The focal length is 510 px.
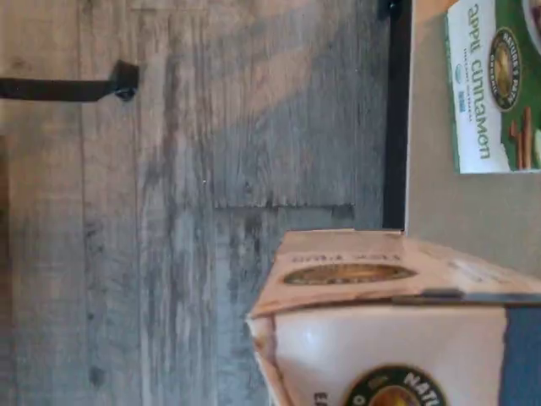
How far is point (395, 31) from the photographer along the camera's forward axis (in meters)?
0.448

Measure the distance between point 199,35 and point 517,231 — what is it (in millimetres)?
318

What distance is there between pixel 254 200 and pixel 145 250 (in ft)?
0.361

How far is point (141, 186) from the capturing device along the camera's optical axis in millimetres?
466

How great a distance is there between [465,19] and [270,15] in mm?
181

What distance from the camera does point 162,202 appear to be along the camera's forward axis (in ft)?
1.533

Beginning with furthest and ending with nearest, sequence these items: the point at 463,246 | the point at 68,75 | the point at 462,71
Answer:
the point at 68,75 → the point at 463,246 → the point at 462,71

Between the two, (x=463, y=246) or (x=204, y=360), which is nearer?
(x=463, y=246)

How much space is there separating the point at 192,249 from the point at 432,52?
10.38 inches

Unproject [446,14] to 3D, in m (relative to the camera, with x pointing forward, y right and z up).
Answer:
(0.384, 0.127, 0.148)

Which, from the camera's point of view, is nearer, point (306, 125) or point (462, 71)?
point (462, 71)

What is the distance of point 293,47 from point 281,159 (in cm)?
10.2

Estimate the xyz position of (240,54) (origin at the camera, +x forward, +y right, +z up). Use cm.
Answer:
(46.5, -3.4, 14.3)

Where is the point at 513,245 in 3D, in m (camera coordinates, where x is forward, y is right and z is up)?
(0.404, 0.186, -0.026)

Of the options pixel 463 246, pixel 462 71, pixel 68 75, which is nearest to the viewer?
pixel 462 71

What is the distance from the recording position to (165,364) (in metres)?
0.474

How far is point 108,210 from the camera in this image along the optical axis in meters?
0.465

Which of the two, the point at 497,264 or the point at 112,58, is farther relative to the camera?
the point at 112,58

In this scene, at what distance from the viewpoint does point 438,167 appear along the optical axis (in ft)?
1.309

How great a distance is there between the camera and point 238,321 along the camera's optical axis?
0.476 m

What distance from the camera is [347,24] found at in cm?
46.9

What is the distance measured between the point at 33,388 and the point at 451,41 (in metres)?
0.464

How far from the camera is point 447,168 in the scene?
1.310ft
